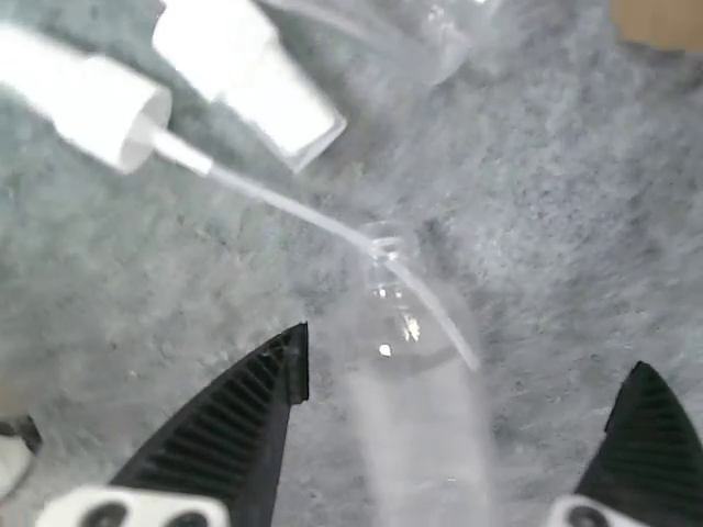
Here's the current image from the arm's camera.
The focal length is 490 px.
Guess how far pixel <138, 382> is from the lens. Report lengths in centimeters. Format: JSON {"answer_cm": 17.1}
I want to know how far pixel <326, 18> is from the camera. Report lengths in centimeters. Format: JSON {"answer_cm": 12.9}
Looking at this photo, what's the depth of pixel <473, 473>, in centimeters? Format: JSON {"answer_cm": 18.4}
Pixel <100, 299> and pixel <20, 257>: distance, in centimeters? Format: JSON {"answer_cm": 2.7}
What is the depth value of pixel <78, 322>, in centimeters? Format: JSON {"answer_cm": 16.2}
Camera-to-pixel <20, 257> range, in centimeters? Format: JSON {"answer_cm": 15.4}
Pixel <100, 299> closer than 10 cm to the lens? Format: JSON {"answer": false}
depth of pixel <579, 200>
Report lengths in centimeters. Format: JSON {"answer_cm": 14.6}
